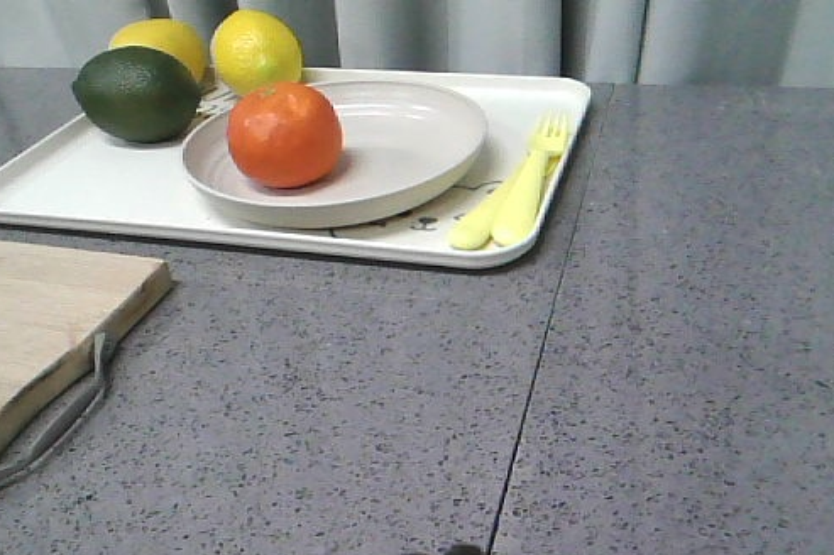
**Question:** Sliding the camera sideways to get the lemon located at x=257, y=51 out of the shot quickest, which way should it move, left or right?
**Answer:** Right

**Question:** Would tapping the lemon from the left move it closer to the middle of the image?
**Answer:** Yes

